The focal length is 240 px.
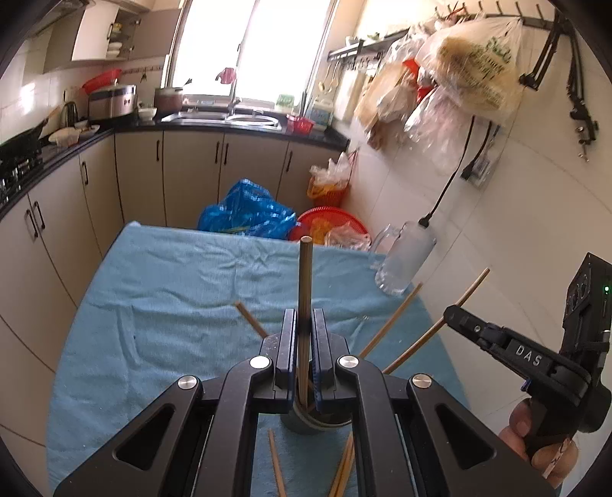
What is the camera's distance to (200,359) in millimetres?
287

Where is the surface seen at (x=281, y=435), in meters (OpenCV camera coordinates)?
(-0.030, 0.232, 0.236)

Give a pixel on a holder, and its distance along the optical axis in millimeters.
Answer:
(306, 423), 192 millimeters

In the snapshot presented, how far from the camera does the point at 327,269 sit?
1.682ft

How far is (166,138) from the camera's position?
1.05m

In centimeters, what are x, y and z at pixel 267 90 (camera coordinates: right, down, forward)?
(-28.1, -127.3, 147.7)

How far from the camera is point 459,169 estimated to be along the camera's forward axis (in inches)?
20.58

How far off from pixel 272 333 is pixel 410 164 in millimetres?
742

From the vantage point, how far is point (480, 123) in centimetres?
42.7

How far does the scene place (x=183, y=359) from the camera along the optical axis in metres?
0.28

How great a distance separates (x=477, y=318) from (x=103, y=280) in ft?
1.77

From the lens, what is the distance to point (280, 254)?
20.04 inches

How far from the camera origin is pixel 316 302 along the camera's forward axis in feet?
1.41

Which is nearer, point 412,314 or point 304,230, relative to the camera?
point 412,314

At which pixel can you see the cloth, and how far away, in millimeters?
(172, 306), 335 millimeters

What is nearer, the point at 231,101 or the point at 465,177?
the point at 465,177

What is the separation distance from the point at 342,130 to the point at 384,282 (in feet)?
3.97

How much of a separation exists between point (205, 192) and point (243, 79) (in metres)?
0.97
